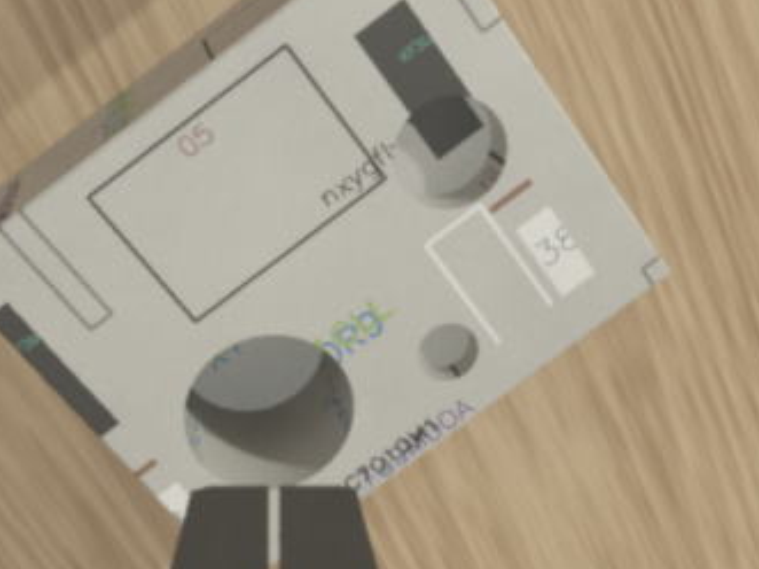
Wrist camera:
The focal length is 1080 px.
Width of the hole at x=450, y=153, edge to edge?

Approximately 16 mm

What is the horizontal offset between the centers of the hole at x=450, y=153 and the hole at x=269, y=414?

Approximately 44 mm

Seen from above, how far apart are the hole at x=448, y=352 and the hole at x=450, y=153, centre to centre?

Approximately 29 mm

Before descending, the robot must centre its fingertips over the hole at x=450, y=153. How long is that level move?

Approximately 34 mm

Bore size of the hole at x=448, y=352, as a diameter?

Approximately 9 mm

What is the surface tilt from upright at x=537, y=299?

Approximately 90°

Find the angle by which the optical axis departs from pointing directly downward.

Approximately 25°

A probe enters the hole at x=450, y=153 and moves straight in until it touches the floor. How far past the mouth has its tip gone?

Approximately 7 mm

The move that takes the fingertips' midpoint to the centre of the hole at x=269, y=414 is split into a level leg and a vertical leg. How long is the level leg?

Approximately 23 mm

